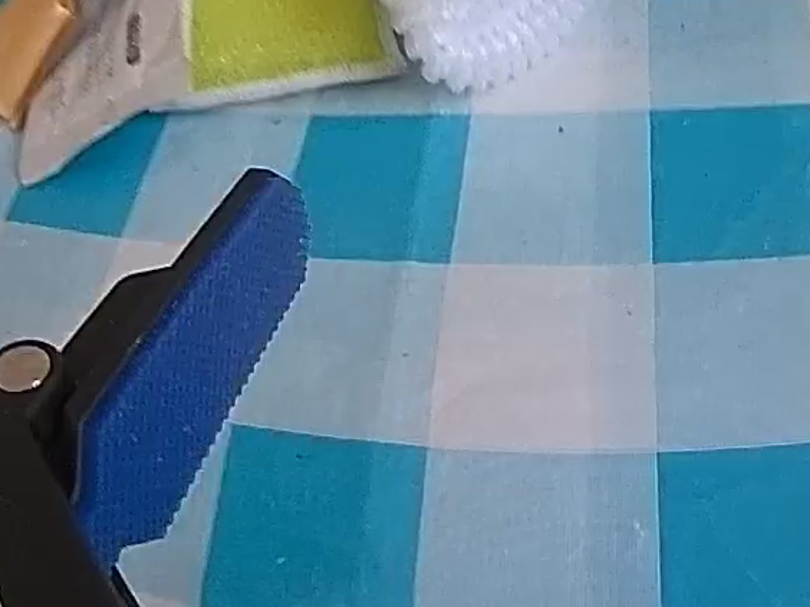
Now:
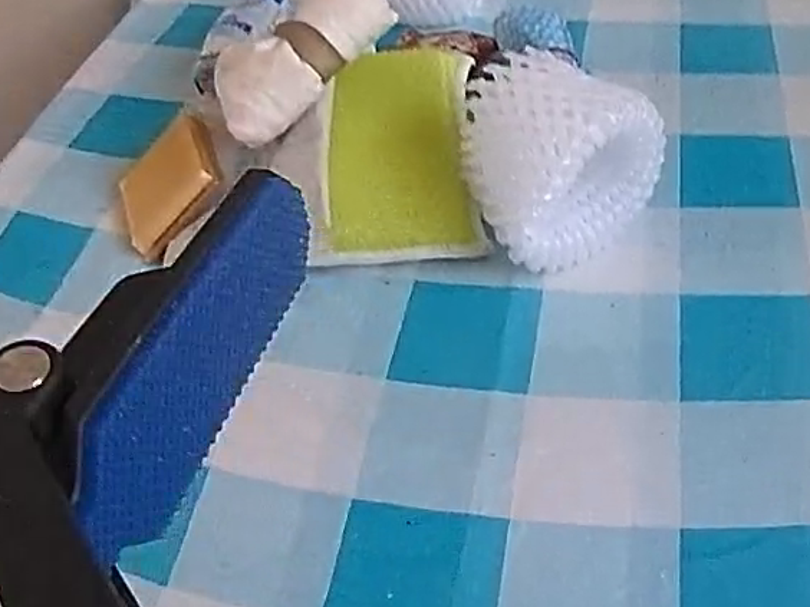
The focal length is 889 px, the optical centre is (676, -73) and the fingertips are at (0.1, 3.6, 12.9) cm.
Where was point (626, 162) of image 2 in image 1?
out of view
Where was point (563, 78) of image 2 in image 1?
out of view
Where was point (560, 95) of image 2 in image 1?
out of view
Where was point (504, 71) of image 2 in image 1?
out of view
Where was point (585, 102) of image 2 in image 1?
out of view
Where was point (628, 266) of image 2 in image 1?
[580, 74]
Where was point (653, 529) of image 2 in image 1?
[621, 455]
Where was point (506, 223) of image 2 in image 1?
[412, 27]
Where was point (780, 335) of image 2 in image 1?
[783, 161]
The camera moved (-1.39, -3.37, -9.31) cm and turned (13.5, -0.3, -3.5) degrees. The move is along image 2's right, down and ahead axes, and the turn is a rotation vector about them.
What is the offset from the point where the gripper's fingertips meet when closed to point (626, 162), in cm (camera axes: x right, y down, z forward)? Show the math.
Same point in image 1: out of view, so can't triangulate
Depth ~ 36.6 cm
Right of the camera ~ -2.1 cm
Down from the camera ~ 10.0 cm
From the fingertips = (right, down, depth) - fingertips = (-2.1, 10.0, 36.6) - (0.1, 3.6, 12.9) = (-2.2, 6.4, 23.7) cm
Between the fingers? no
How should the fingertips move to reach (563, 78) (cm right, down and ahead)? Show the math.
Same point in image 1: out of view, so can't triangulate
Depth ~ 36.4 cm
Right of the camera = (x - centre x) * depth / focal length = (563 - 676) * 36.4 / 889 = -4.6 cm
Down from the camera = (y - centre y) * depth / focal length = (78 - (-73)) * 36.4 / 889 = 6.2 cm
From the fingertips = (right, down, depth) - fingertips = (-4.6, 6.2, 36.4) - (0.1, 3.6, 12.9) = (-4.7, 2.6, 23.5) cm
Between the fingers? no
